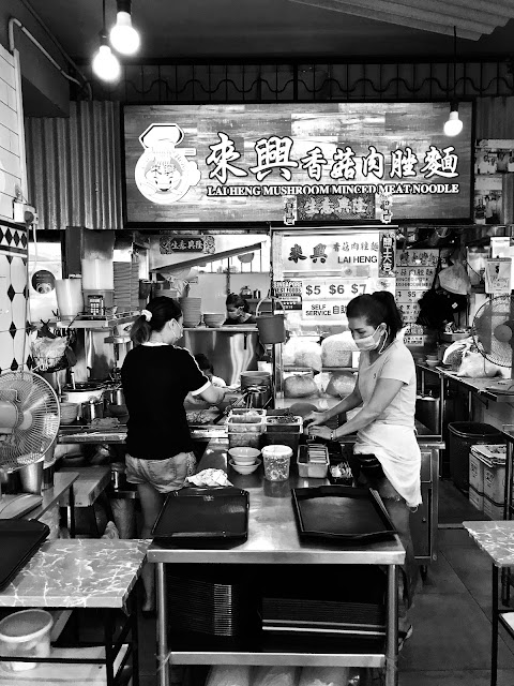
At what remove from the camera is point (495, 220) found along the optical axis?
5.40 meters

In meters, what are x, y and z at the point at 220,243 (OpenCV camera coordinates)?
(-0.41, -1.10, 6.89)

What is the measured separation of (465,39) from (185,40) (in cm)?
237

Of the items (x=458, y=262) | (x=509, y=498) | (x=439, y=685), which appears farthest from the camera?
(x=458, y=262)

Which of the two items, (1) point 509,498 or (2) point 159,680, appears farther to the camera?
(1) point 509,498

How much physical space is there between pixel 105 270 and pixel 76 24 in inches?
83.0

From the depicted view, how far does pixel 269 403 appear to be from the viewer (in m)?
4.45

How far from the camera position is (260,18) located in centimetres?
497

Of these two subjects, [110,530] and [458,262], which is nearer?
[110,530]

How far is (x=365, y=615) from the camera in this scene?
7.54 ft

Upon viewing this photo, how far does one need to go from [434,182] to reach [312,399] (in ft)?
6.71

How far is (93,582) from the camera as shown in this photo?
2025 millimetres

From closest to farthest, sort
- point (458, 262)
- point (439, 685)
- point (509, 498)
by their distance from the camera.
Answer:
point (439, 685)
point (509, 498)
point (458, 262)

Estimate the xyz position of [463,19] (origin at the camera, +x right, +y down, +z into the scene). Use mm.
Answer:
(1425, -2232, 4277)

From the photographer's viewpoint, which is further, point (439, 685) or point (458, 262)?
point (458, 262)

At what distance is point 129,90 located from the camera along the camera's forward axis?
5.69 metres

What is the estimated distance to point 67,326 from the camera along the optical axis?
169 inches

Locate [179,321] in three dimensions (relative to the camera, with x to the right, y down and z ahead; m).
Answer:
(-0.47, -0.13, 3.73)

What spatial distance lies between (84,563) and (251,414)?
1.48 meters

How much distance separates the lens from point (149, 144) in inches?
197

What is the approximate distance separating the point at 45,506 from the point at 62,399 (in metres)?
1.69

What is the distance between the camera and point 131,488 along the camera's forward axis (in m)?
4.51

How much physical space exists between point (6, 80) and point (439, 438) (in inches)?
142
